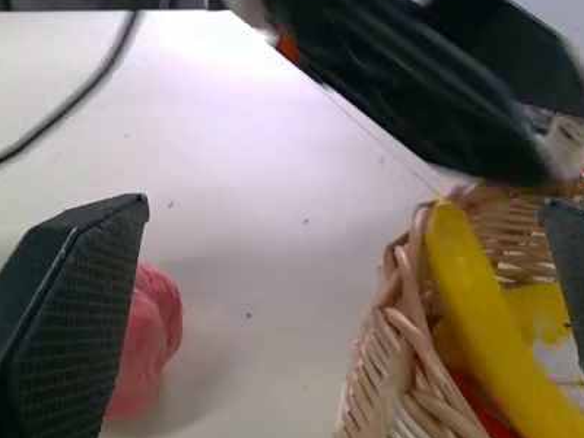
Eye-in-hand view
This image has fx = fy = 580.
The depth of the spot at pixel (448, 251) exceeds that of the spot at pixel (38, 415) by 14.0 centimetres.
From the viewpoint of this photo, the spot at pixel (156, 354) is 22.7 centimetres away.
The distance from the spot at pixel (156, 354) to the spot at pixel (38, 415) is 16.9 centimetres.
